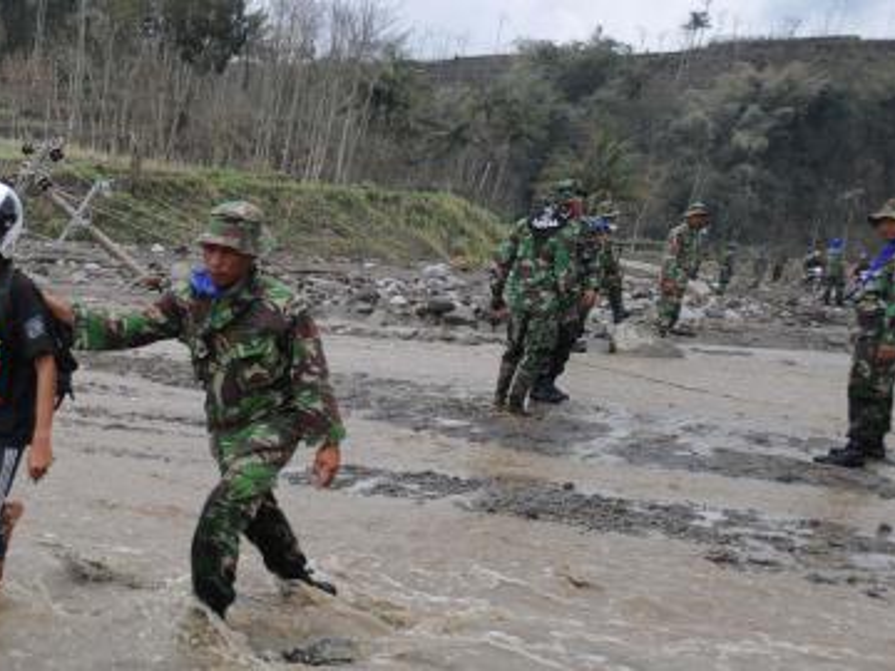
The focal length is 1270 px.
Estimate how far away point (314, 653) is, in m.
4.168
